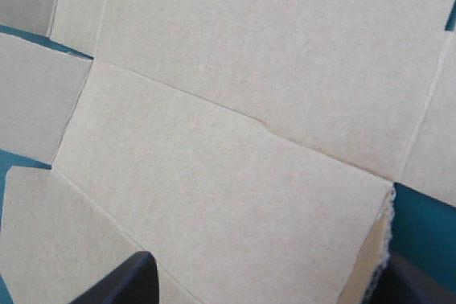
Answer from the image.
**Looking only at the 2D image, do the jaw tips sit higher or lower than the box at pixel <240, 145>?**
Lower.

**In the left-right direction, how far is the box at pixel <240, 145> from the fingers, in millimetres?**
11 to the left

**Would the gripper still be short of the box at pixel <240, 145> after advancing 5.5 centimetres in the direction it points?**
Yes.

